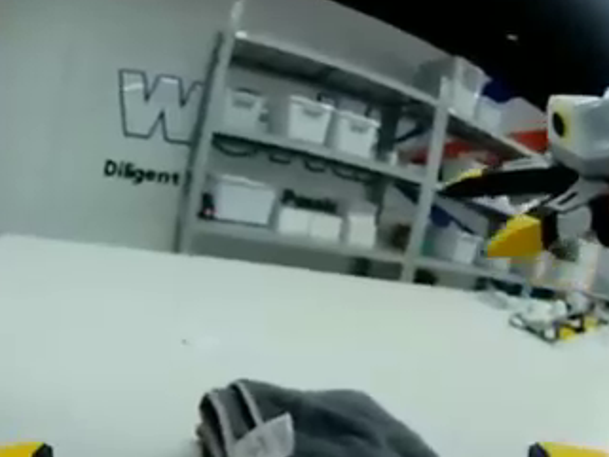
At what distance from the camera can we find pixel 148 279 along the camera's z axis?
79.6 centimetres

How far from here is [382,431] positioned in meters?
0.30

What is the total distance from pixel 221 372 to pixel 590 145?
0.47 metres

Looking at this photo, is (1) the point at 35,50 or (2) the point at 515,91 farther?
(2) the point at 515,91

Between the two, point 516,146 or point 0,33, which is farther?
point 516,146

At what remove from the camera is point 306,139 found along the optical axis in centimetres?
229.5

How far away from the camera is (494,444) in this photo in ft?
1.31

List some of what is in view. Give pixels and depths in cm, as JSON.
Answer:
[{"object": "small white tag", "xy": [272, 444], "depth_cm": 24.5}, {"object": "bench", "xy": [52, 370], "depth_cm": 36.0}, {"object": "wall", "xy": [61, 86], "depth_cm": 219.6}]

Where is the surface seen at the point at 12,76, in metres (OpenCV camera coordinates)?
(-1.881, -1.070, 2.001)

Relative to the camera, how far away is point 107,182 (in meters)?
2.46

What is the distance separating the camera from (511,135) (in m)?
3.95

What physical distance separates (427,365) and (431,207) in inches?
122.72

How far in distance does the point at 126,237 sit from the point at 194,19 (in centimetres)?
161.2

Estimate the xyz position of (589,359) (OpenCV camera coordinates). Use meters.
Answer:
(0.793, 0.331, 0.864)

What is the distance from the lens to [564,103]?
288mm

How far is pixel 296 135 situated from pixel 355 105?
3.304 ft

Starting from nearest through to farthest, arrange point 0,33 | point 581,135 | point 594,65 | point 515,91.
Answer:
point 581,135 → point 0,33 → point 594,65 → point 515,91

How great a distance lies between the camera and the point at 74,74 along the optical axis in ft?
7.31
